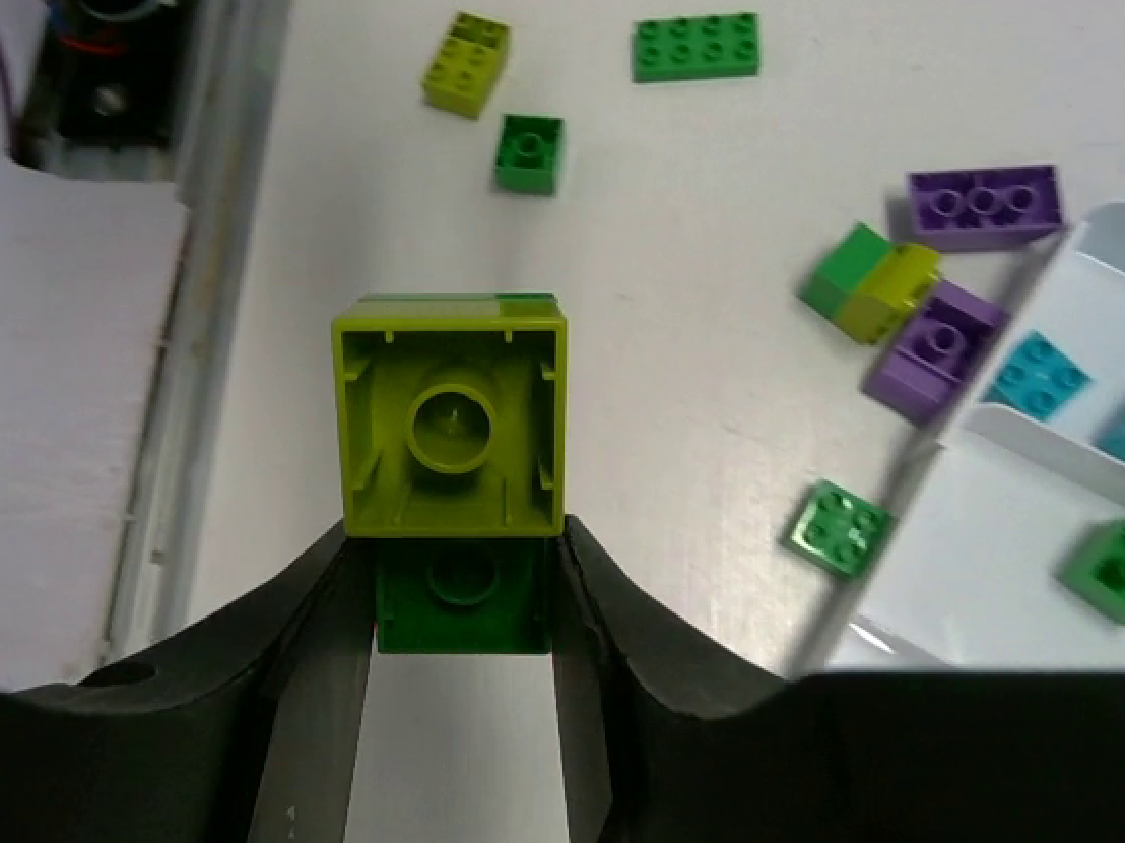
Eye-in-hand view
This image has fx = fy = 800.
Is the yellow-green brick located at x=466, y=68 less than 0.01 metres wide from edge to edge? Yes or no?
no
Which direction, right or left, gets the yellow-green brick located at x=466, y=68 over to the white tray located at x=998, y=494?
right
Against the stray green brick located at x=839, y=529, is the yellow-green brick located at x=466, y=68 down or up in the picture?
up
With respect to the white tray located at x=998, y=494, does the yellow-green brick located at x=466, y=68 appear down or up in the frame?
up
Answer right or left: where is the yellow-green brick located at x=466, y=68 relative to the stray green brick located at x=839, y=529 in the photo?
left
